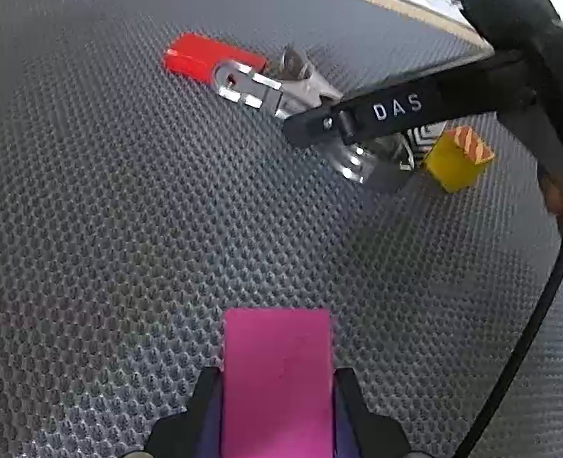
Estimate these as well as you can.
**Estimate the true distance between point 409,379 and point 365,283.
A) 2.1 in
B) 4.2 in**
A

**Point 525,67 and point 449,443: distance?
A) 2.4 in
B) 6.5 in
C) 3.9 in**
B

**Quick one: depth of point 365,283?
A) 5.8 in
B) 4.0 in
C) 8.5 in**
C

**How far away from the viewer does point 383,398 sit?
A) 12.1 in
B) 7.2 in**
B

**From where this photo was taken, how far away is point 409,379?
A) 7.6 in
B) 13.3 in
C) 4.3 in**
A

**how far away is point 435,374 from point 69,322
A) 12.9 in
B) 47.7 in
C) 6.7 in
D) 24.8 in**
C

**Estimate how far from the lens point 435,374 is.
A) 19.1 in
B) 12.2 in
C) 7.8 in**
C

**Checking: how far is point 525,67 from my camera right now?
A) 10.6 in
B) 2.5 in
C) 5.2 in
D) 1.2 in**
C

